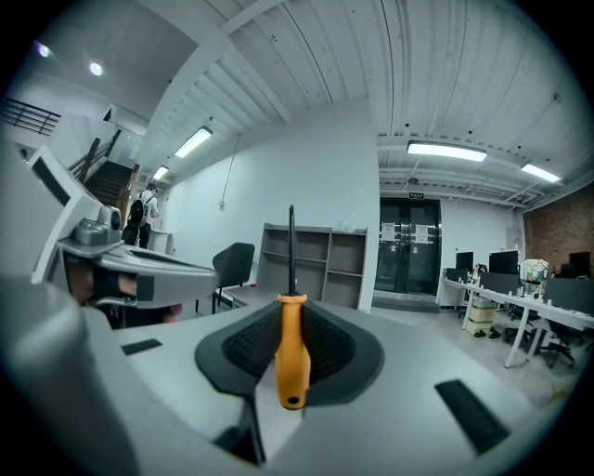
depth of the point at (196,125) (m) = 1.71
depth reading for the orange handle at (290,349) (m) = 0.10
estimated depth of the point at (413,240) (m) = 2.81
the point at (189,313) distance from viewpoint (m) = 1.16
